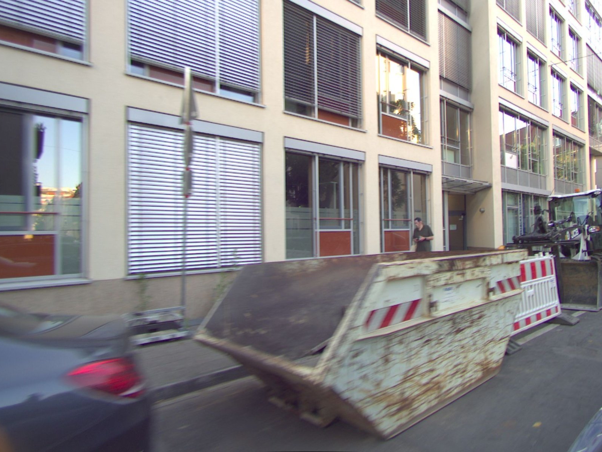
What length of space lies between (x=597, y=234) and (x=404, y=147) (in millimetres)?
5214

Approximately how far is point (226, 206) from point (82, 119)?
8.73 ft

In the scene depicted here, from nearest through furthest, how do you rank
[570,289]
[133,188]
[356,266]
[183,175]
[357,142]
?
[356,266] → [133,188] → [183,175] → [570,289] → [357,142]

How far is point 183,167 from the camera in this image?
6714 mm

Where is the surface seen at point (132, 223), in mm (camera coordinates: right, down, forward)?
(-2744, -31, 6187)

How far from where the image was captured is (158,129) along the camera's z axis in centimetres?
646

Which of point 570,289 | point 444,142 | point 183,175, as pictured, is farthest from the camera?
point 444,142

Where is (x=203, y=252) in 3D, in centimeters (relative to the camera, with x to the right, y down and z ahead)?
(-178, 46, 693)

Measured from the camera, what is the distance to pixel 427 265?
17.8 ft

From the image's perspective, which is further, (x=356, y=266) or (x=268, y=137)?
(x=268, y=137)

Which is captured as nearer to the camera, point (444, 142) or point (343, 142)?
point (343, 142)

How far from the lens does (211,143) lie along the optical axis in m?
7.03

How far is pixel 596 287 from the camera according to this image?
24.3 feet

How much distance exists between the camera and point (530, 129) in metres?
16.9

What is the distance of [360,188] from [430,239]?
7.40ft

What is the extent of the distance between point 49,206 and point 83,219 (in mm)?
477

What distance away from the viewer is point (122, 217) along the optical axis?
603 cm

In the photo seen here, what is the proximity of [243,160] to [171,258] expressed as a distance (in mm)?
2304

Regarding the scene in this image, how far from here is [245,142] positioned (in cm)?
749

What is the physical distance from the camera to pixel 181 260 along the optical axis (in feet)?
21.8

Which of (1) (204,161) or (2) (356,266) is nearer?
(2) (356,266)

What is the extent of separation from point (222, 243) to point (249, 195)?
43.5 inches

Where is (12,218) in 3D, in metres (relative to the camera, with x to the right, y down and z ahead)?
(-4.03, -0.11, 5.35)
